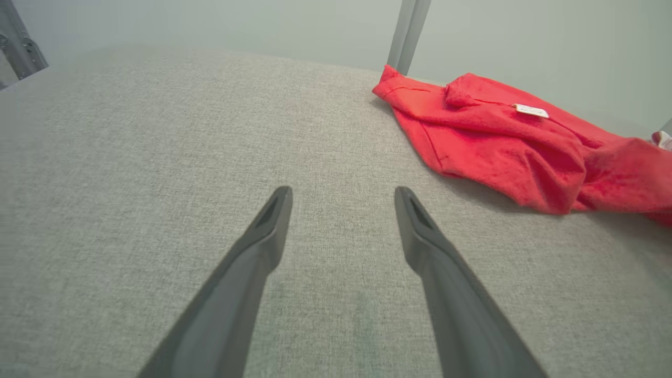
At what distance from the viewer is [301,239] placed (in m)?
0.159

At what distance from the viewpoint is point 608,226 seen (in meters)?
0.212

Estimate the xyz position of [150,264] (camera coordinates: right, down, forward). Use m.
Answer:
(-0.101, 0.045, 0.136)

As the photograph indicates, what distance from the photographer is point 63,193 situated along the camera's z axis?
0.154 meters

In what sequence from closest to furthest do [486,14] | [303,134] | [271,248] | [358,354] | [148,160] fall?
1. [271,248]
2. [358,354]
3. [148,160]
4. [303,134]
5. [486,14]

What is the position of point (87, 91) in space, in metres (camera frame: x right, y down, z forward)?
(-0.239, -0.087, 0.234)

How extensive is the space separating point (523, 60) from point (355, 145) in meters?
0.657

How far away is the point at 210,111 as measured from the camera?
9.26 inches

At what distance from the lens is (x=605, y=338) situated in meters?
0.144

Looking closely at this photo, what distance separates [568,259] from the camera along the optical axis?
0.588 feet

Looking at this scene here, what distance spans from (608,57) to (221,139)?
0.927 meters

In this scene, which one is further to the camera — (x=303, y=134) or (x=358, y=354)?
(x=303, y=134)

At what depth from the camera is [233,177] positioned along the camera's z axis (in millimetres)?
183

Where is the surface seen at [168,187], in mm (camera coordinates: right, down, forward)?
(-112, 4, 169)

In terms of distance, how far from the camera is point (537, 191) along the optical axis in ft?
0.643

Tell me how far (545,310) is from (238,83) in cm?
32.8

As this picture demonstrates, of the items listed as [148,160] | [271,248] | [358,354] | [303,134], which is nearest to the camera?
[271,248]

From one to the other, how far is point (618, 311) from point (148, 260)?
29.2 cm

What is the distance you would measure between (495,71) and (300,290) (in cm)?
74.7

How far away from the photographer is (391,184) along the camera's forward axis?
0.202 m

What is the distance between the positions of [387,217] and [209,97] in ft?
0.677

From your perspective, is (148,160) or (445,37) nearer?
(148,160)

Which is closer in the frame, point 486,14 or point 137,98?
point 137,98
